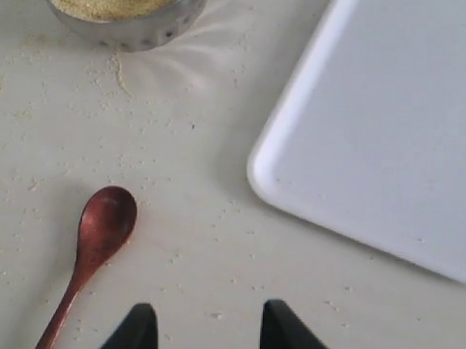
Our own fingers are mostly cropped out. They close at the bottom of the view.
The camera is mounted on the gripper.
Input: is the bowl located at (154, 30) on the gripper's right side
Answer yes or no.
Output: No
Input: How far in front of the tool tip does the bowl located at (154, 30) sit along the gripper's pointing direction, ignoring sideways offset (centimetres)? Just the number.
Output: 27.5
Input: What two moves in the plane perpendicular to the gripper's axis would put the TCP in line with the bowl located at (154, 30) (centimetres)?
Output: left: 3.6, up: 7.2
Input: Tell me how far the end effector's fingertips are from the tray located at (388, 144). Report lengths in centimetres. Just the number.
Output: 27.2
